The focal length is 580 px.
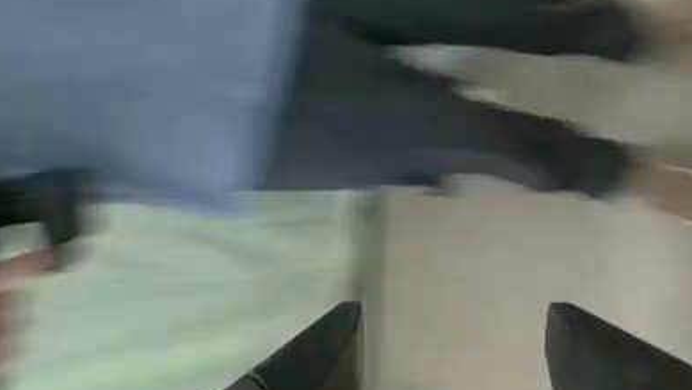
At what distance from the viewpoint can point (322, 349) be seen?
0.270ft

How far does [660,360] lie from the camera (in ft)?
0.24

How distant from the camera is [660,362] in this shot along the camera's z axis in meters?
0.07

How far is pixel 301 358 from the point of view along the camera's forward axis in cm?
7.9
